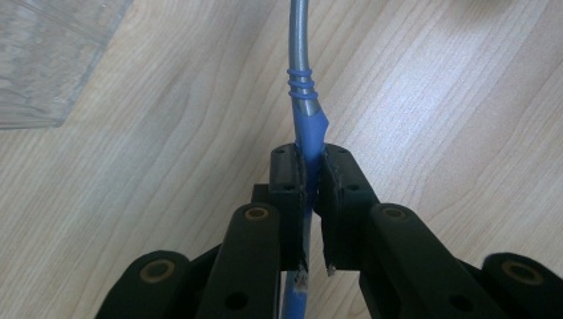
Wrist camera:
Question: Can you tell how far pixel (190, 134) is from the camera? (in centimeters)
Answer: ~13.7 centimetres

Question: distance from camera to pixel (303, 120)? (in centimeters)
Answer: ~8.6 centimetres

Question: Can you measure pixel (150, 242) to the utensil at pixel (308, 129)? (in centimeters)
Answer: ~10.4 centimetres

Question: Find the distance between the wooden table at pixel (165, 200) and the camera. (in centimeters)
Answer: ~14.0 centimetres

